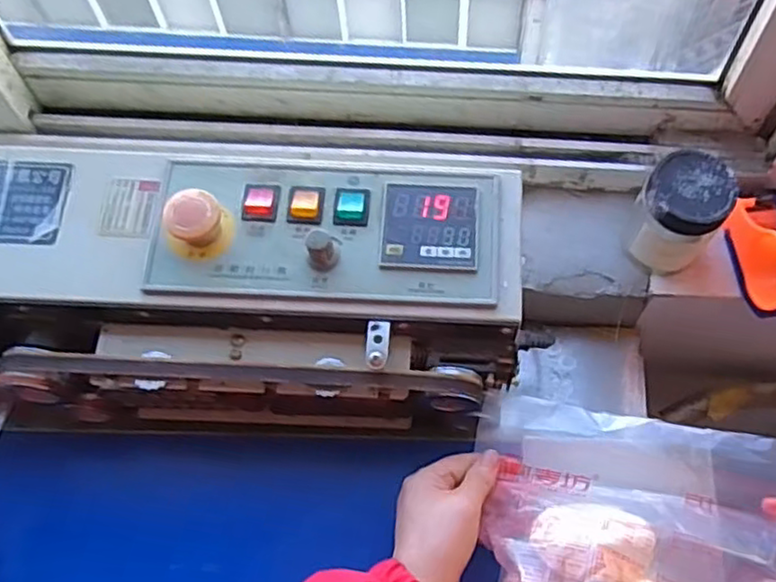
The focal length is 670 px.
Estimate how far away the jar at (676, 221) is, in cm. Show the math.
Endpoints: (715, 154), (641, 266)
Physical size ≈ 13.6 cm
Size in the image = √((715 - 641)² + (266 - 154)²) = 134 px
Depth = focal length · physical size / size in the image = 670 · 13.6 / 134 = 68.0 cm
